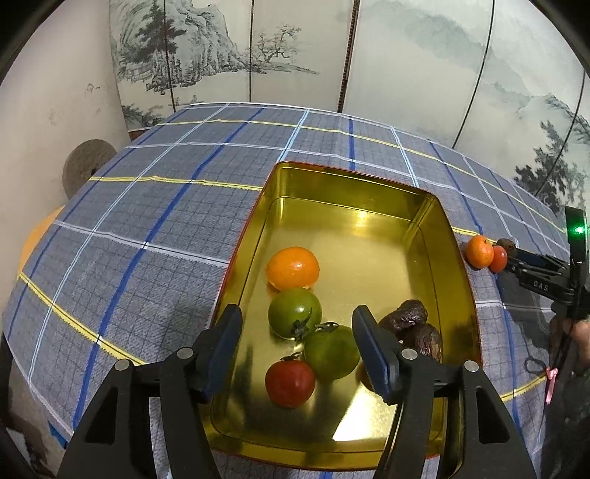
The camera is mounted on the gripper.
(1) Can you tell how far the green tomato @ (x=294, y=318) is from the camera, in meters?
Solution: about 0.135 m
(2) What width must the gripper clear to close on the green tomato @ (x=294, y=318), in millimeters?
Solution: about 35 mm
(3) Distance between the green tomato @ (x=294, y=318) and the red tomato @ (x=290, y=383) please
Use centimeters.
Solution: about 4.1 cm
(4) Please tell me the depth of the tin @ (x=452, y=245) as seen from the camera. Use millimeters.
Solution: about 168 mm
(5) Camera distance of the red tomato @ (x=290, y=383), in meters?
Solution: about 0.113 m
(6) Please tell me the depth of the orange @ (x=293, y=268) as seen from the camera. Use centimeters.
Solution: about 16.0 cm
